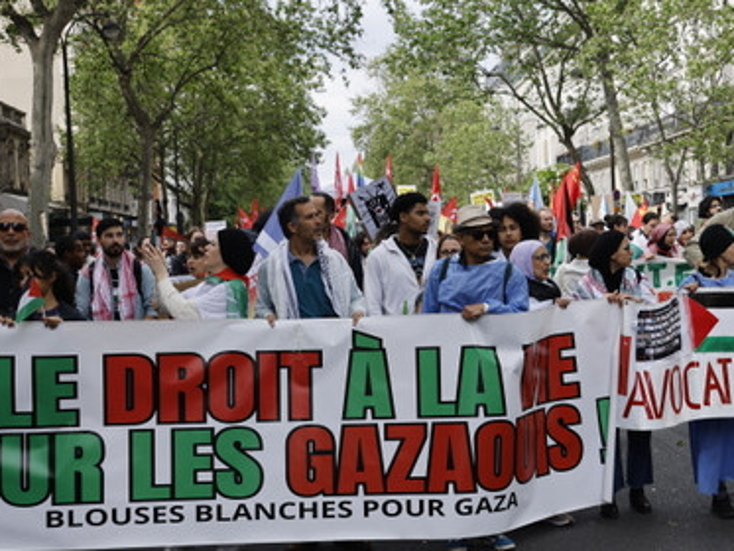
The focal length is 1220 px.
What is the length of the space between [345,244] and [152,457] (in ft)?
13.6

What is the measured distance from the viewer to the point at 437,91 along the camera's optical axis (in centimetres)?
4489

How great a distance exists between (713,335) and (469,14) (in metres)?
38.1

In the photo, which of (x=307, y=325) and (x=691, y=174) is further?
(x=691, y=174)

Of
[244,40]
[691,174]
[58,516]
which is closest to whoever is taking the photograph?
[58,516]

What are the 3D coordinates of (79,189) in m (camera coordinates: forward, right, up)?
(80.91, -18.45, 5.49)

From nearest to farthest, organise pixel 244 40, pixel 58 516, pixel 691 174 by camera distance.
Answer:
pixel 58 516 < pixel 244 40 < pixel 691 174

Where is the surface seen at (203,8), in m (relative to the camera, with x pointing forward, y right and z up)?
(32.01, -4.15, 6.83)

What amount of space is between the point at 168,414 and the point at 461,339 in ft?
4.98

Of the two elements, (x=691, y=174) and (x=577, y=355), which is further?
(x=691, y=174)

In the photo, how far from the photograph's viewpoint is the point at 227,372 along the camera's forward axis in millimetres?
6216

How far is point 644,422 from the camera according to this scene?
6.70 meters

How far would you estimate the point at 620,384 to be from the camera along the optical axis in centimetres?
669

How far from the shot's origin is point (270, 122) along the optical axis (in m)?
51.6

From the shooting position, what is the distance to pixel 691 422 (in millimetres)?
6792

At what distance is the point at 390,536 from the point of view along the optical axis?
6.12 meters

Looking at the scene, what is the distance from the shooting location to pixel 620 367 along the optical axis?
6689 millimetres

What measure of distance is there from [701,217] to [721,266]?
14.4m

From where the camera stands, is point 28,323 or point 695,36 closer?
point 28,323

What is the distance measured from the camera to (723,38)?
38208mm

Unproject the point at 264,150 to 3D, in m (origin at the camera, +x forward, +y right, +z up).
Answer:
(54.26, -4.43, 5.45)

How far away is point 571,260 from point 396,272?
161cm

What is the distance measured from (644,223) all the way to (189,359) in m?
16.9
